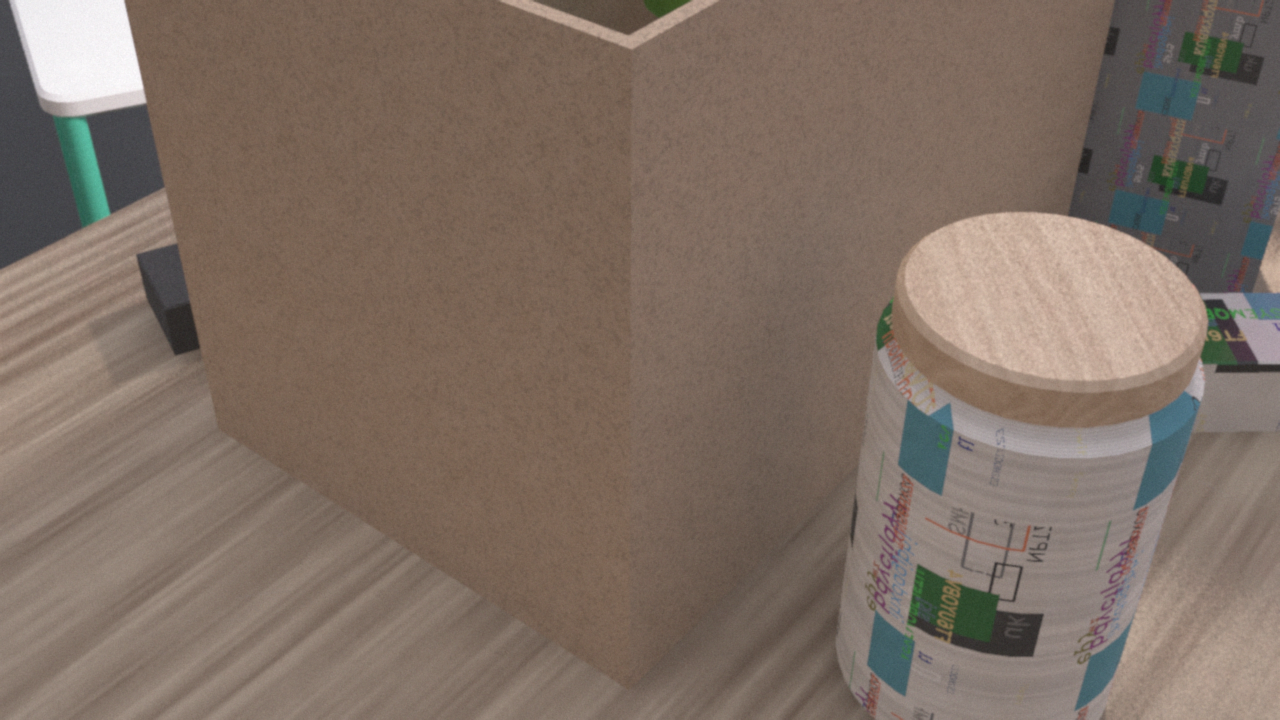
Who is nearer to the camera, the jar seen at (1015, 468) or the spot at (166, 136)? The jar seen at (1015, 468).
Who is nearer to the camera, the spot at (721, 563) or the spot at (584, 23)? The spot at (584, 23).
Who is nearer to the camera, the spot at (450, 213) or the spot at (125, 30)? The spot at (450, 213).
